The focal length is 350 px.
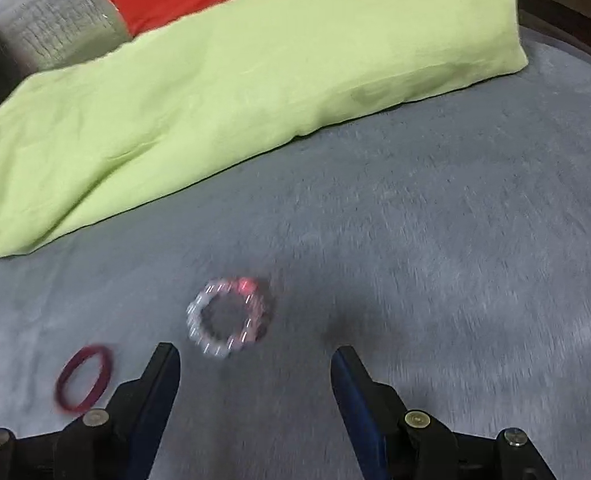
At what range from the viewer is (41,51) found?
649 mm

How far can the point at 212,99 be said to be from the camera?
26.2 cm

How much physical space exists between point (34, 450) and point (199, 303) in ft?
0.44

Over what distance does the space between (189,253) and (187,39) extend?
23.1cm

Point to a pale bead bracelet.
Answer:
(231,317)

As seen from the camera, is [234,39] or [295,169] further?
[234,39]

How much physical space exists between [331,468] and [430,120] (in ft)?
0.76

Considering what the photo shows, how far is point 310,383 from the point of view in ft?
0.48

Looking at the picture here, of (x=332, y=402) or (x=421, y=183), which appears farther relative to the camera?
(x=421, y=183)

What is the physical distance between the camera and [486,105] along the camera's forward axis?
0.23 meters

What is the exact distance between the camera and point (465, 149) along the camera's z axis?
0.685 ft

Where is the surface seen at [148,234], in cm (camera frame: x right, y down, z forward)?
(-11.2, -0.5, 25.2)

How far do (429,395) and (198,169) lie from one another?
0.741 ft

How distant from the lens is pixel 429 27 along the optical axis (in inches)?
8.41

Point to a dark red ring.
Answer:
(86, 378)

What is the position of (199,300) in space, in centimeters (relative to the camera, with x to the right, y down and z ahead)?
(-5.4, 3.4, 19.1)

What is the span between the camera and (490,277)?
0.499 feet

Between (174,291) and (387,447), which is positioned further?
(174,291)

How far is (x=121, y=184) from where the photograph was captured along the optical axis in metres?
0.28
